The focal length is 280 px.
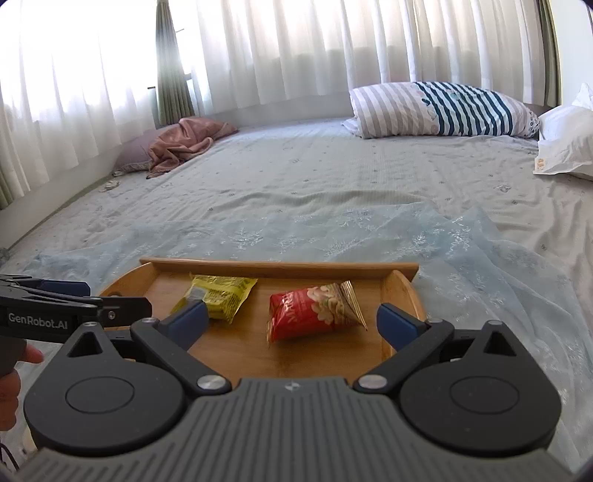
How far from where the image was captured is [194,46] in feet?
4.286

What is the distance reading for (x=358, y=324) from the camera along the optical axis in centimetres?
22.1

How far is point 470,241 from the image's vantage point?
28.4cm

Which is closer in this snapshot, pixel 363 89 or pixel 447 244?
pixel 447 244

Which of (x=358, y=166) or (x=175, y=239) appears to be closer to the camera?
(x=175, y=239)

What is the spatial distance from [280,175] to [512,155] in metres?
0.740

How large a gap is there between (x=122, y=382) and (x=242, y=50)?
1.704 m

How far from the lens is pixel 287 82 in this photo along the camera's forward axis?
136.7 cm

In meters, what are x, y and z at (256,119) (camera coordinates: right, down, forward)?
(-0.227, -0.699, 1.535)

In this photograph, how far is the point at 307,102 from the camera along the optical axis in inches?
55.82

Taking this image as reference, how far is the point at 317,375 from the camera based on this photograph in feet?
0.666

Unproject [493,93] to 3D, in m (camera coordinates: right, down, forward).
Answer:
(0.912, -0.657, 0.893)

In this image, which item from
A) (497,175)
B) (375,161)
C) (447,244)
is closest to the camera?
(447,244)

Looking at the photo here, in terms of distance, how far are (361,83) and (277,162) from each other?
875mm

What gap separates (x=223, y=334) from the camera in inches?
9.94

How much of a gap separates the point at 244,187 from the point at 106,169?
0.979 meters

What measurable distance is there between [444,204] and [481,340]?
436 mm

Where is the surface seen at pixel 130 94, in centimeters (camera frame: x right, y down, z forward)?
(-85.7, -74.5, 111.7)

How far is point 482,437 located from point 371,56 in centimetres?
155.6

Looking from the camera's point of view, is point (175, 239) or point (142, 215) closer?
point (175, 239)

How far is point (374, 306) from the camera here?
0.844ft

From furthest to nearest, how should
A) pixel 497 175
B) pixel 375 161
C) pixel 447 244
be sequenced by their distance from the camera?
pixel 375 161 → pixel 497 175 → pixel 447 244

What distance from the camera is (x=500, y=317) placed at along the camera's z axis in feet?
0.673
